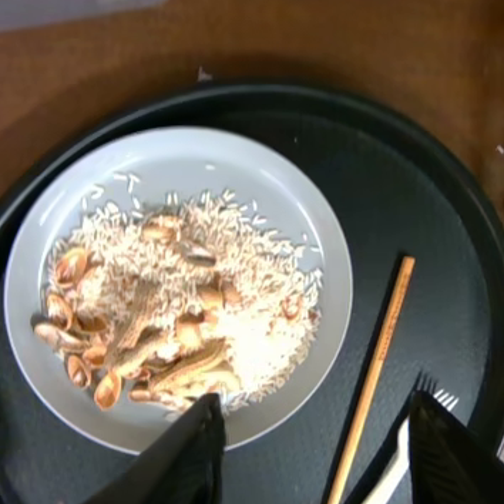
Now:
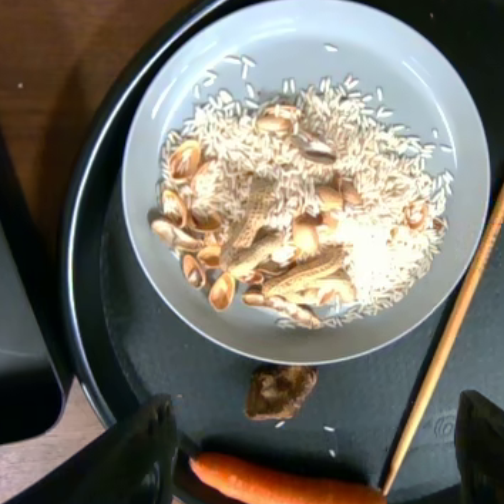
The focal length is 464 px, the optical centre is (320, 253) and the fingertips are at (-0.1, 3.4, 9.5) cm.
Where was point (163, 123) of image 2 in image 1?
[50, 231]
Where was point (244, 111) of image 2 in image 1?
[130, 221]
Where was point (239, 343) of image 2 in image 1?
[125, 441]
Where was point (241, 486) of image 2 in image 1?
out of view
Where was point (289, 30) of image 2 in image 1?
[172, 152]
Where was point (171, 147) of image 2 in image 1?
[57, 254]
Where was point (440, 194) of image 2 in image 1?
[313, 288]
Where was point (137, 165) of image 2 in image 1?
[21, 271]
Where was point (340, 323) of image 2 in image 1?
[228, 412]
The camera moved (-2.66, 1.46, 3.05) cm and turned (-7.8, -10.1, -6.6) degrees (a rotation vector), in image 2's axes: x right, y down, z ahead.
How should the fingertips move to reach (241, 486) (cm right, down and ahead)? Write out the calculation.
In image 1: out of view, so can't triangulate
Depth by eye ≈ 28.1 cm
Right of the camera = (x − centre x) × depth / focal length = (241 − 320) × 28.1 / 464 = -4.8 cm
Down from the camera = (y − centre y) × depth / focal length = (486 − 253) × 28.1 / 464 = 14.1 cm
From the fingertips = (right, down, depth) − fingertips = (-4.8, 14.1, 28.1) − (-0.1, 3.4, 9.5) = (-4.7, 10.7, 18.6) cm
Between the fingers? no
